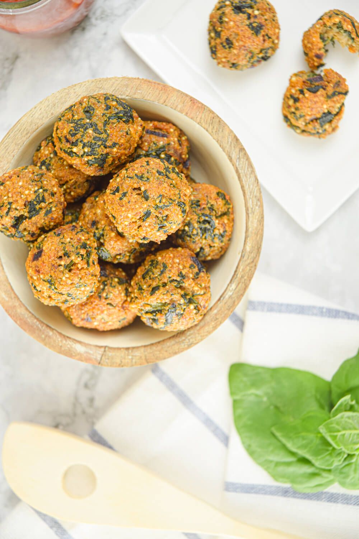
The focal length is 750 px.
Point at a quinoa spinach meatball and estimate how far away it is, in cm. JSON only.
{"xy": [97, 133], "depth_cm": 38.3}
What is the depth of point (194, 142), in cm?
42.3
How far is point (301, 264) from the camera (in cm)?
51.0
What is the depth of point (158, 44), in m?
0.50
